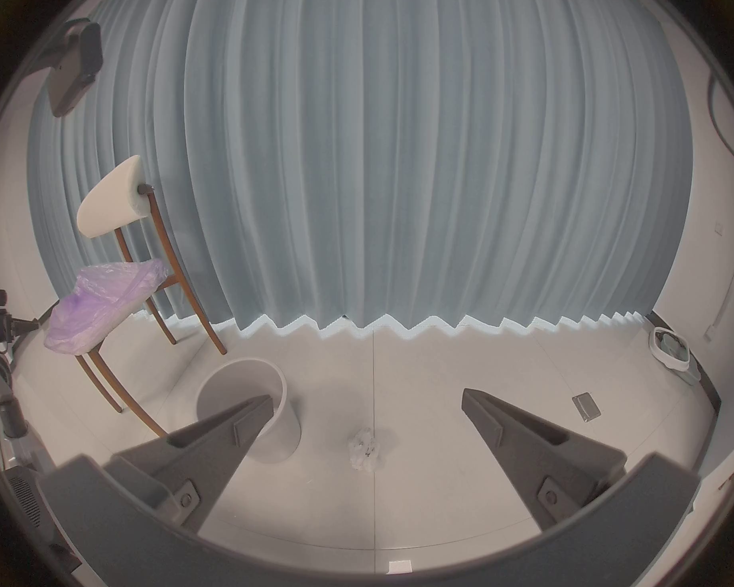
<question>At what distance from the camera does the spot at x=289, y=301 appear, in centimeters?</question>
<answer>85.8 centimeters</answer>
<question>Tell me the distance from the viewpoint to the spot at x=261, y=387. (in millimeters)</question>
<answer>520 millimeters</answer>
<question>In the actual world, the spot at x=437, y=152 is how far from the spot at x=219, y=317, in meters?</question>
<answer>1.118 meters</answer>
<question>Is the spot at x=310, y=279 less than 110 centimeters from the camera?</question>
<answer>Yep</answer>
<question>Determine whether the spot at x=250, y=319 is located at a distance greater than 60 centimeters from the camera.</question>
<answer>Yep</answer>
